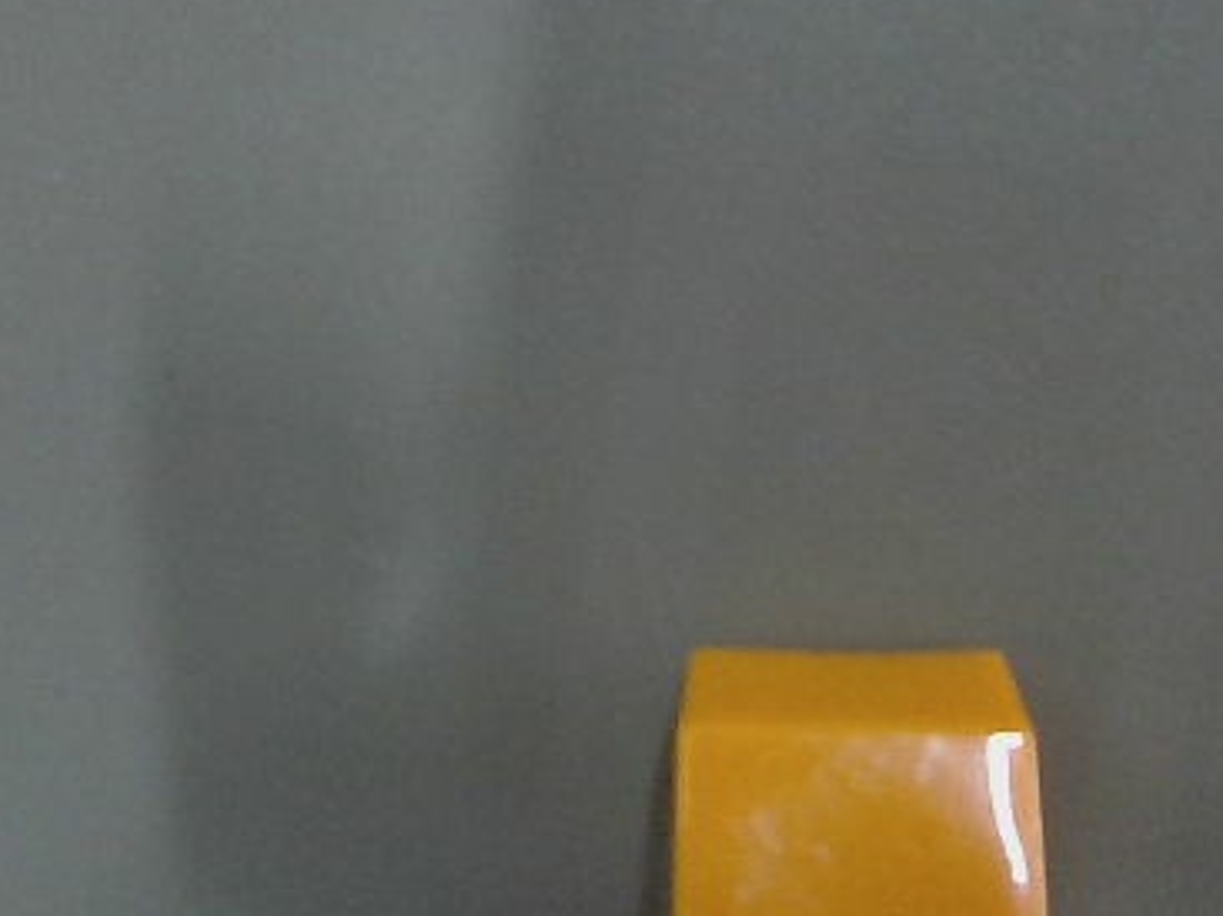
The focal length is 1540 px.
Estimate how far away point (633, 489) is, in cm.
15.8
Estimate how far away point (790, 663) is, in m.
0.153
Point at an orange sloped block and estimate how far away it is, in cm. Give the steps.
Pixel: (857, 793)
Edge pixels: (676, 890), (1044, 890)
Apparent span = 1044 − 676 = 368 px
Actual span ≈ 3.1 cm
Distance from the camera = focal length × actual span / apparent span = 1540 × 3.1 / 368 = 13.0 cm
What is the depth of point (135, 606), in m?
0.163
